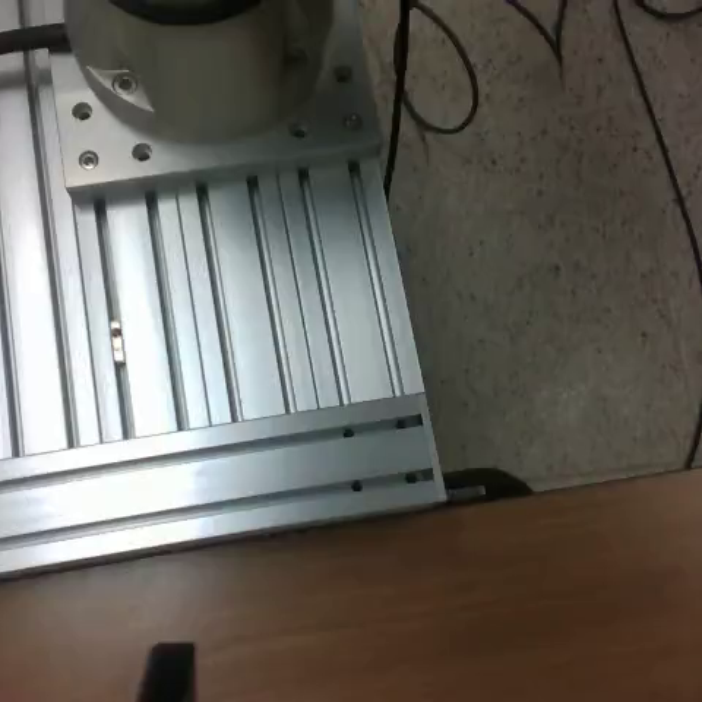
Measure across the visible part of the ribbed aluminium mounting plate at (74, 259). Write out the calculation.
True span ≈ 29.8 cm
Opposite edges: (41, 53), (123, 553)
Span in the image = √((123 - 41)² + (553 - 53)²) = 507 px
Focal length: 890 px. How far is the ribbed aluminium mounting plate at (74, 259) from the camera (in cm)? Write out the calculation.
Depth = focal length · true span / span in the image = 890 · 29.8 / 507 = 52.3 cm
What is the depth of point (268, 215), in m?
0.52
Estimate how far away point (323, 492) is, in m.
0.49
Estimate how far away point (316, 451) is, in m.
0.48
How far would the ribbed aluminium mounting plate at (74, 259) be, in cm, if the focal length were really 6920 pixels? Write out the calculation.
Depth = focal length · true span / span in the image = 6920 · 29.8 / 507 = 406.7 cm
